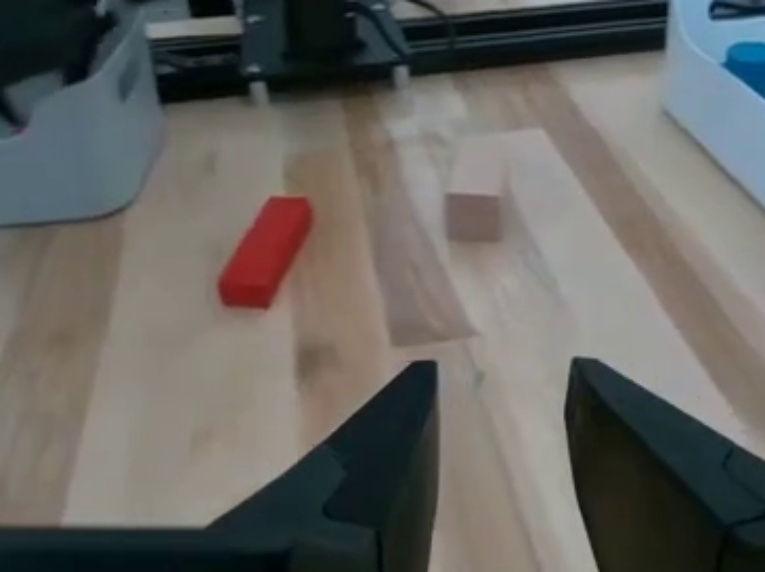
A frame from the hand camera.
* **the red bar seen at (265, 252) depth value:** 34.3 cm.
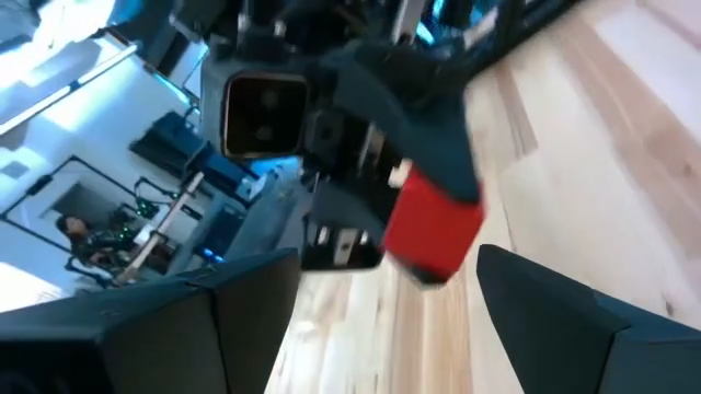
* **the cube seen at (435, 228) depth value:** 13.2 cm.
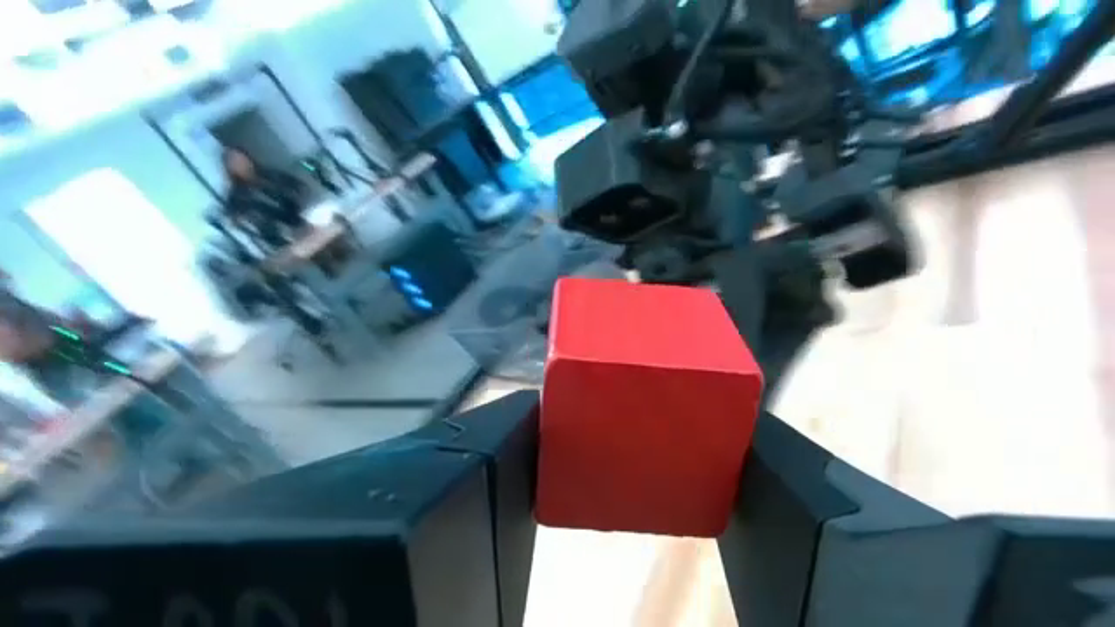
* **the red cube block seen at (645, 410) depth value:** 8.0 cm.
